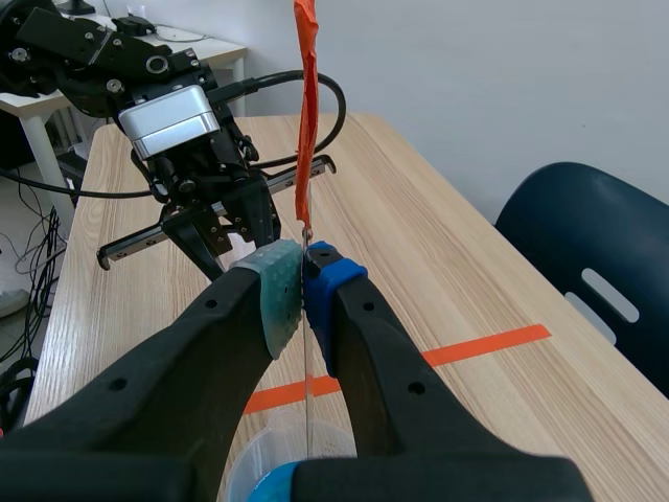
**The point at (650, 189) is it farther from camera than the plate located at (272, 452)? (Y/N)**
Y

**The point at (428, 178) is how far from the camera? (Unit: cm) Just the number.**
73.3

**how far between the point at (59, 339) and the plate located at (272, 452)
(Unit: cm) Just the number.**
27.5

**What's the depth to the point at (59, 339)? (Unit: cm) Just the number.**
41.5

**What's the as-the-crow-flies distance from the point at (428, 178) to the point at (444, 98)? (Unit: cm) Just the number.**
36.6

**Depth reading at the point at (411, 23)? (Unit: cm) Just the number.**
94.1

